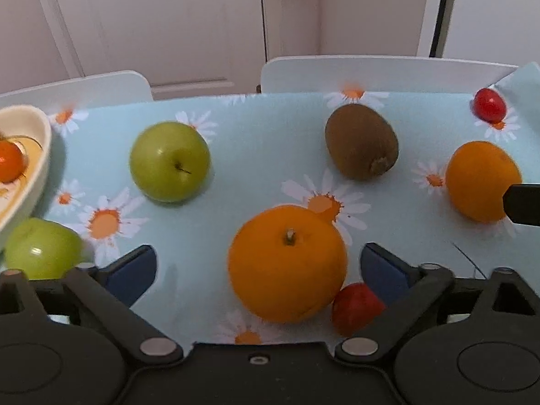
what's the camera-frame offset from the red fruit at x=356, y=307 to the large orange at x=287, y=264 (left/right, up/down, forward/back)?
3.4 cm left, then 2.4 cm up, then 0.2 cm back.
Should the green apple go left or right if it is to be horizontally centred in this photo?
Right.
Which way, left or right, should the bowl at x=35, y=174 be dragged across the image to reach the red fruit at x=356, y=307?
Right.
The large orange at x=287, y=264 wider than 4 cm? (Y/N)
Y.
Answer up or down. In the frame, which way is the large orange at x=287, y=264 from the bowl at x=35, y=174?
Down.
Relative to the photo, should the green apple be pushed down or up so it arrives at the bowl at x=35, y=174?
Up.
